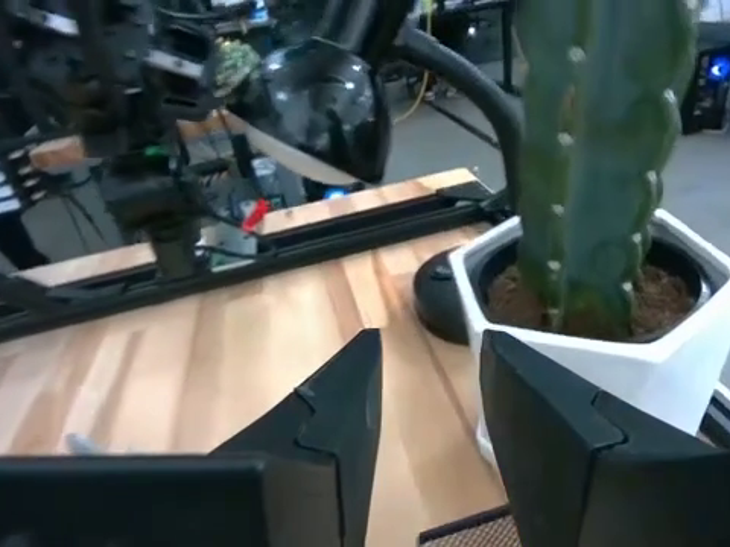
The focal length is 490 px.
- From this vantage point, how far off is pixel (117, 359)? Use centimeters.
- Approximately 49.4 centimeters.
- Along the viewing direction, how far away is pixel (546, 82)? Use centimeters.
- That's 18.9 centimeters.
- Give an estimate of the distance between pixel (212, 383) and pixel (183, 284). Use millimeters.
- 171 millimeters or so.
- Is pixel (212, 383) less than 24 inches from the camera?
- Yes.
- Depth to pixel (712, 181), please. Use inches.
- It's 90.0 inches away.
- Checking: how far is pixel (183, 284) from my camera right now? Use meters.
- About 0.567 meters from the camera.
